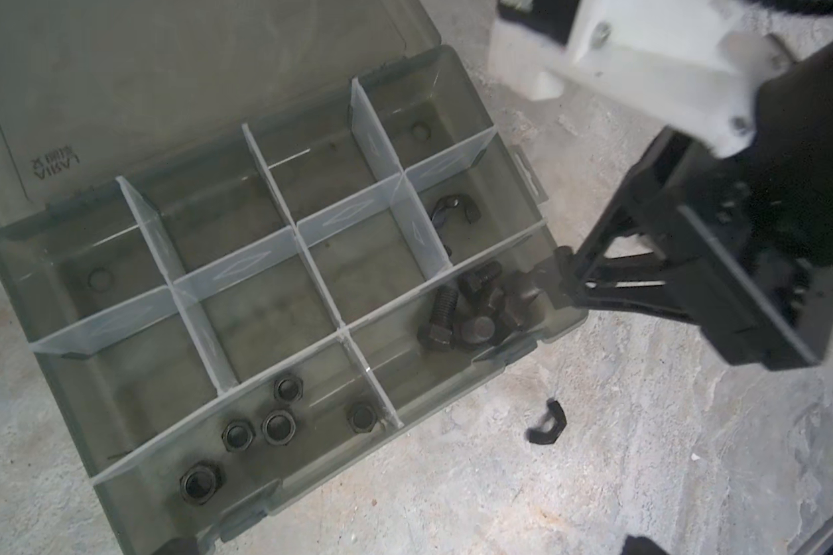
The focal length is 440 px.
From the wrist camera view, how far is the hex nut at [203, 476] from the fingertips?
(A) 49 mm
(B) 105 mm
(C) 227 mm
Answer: C
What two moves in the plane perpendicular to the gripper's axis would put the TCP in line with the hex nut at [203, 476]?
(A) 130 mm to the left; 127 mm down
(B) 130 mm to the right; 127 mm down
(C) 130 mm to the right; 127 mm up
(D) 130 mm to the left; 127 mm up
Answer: A
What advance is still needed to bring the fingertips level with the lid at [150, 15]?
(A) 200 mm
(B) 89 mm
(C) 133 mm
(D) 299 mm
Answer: D
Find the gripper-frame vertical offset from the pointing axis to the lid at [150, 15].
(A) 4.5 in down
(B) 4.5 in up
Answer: B
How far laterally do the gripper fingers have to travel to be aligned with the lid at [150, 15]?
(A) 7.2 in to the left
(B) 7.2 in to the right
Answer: A
